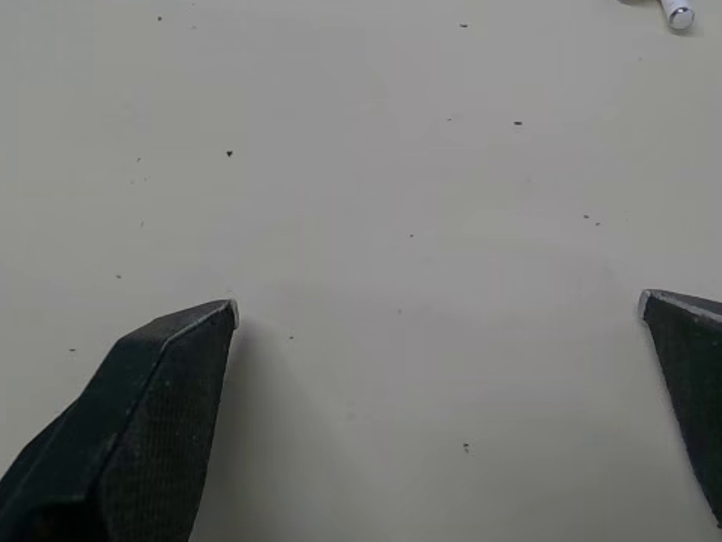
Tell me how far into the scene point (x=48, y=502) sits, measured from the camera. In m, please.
0.058 m.
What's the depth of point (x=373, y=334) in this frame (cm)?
10.5 cm.
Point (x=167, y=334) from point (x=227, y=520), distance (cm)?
3.3 cm.
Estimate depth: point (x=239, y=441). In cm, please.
9.9 cm.
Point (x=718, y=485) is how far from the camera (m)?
0.078 m.
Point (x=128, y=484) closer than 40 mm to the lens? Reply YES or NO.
NO.
